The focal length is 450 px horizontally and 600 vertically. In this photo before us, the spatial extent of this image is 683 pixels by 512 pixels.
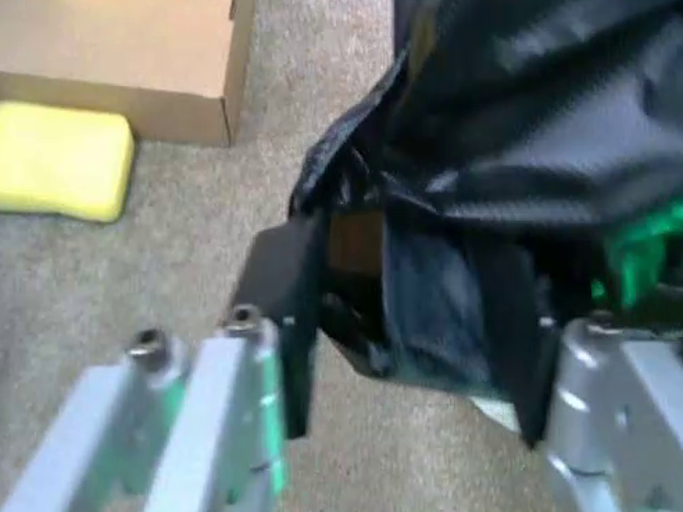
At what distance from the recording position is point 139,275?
38.0 cm

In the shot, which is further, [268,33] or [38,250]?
[268,33]

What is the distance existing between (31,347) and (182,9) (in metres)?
0.241

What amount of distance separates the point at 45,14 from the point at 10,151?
9.2 centimetres

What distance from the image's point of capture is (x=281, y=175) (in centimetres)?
42.2

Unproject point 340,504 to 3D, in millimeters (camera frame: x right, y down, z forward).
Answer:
(1, 138, 338)

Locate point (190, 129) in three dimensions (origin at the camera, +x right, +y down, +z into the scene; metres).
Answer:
(-0.134, -0.085, 0.407)

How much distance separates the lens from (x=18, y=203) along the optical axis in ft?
1.217

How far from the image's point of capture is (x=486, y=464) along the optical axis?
0.353 meters

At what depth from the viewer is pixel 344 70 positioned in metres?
0.469

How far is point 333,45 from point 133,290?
0.271 m

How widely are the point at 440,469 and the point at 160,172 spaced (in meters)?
0.307

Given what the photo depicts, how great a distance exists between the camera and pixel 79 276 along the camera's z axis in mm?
374

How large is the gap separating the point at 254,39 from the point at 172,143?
0.408 ft

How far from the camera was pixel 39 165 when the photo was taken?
1.210 feet

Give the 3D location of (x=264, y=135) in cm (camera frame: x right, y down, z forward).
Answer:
(-7.3, -8.8, 43.5)

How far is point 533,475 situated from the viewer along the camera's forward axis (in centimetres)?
35.2

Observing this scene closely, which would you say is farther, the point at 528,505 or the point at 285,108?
the point at 285,108

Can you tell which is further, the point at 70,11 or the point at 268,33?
the point at 268,33

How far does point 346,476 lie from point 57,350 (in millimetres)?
232

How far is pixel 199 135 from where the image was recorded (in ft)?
1.347
